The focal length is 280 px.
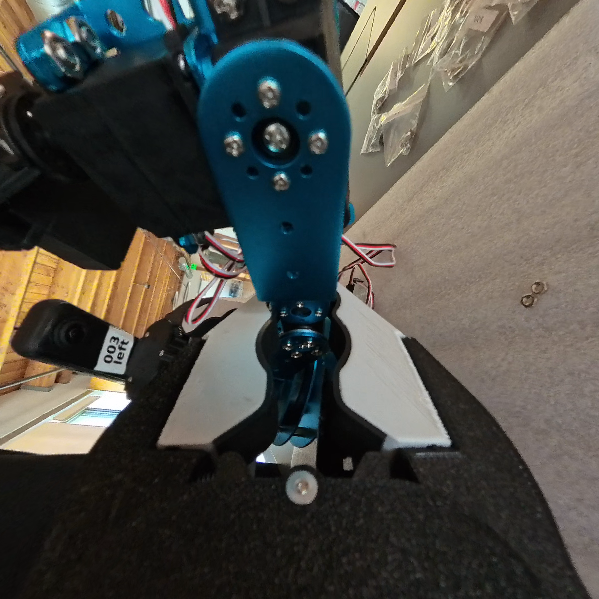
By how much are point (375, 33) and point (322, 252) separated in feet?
1.63

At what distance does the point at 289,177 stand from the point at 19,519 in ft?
1.00

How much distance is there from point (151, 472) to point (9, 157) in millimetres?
82

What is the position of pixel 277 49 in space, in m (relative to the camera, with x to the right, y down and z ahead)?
(-0.003, -0.041, 0.047)

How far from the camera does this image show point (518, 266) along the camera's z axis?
0.12 meters

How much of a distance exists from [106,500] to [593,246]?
0.16m

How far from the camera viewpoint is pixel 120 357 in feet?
0.84

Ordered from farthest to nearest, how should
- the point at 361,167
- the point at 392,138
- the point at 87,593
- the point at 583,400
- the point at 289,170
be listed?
the point at 361,167 > the point at 392,138 > the point at 583,400 > the point at 289,170 > the point at 87,593

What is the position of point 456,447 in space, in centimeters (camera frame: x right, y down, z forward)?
(3.5, 3.3, 6.0)

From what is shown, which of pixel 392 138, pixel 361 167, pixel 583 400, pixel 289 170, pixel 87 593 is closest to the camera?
pixel 87 593

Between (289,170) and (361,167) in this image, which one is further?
(361,167)

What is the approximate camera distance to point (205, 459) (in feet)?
0.20

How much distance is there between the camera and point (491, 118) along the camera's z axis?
16.2 cm

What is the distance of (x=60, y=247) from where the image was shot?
0.10m

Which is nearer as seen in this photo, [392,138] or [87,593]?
[87,593]

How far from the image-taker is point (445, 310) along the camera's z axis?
6.24 inches

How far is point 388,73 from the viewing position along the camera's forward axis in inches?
12.32

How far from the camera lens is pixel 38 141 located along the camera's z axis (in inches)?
2.75

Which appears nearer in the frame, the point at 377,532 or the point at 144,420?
the point at 377,532

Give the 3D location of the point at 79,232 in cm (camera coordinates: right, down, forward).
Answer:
(-7.7, -2.3, 10.0)

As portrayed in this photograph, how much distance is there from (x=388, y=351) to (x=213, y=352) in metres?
0.06

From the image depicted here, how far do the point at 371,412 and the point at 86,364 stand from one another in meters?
0.25

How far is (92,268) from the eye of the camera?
12.1cm
